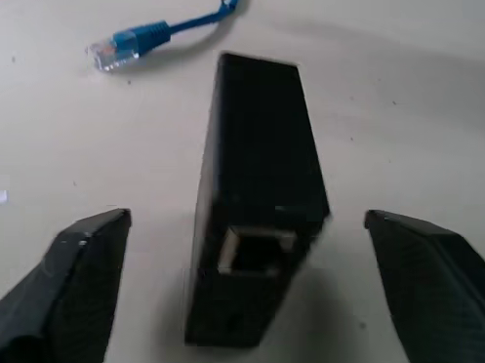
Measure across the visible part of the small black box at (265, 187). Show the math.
Actual span: about 8.1 cm
Endpoints: (244, 347), (282, 62)
Span in the image = sqrt((282 - 244)^2 + (347 - 62)^2) = 288 px
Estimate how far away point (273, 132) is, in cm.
9.1
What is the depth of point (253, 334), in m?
0.10
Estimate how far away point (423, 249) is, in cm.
7.5
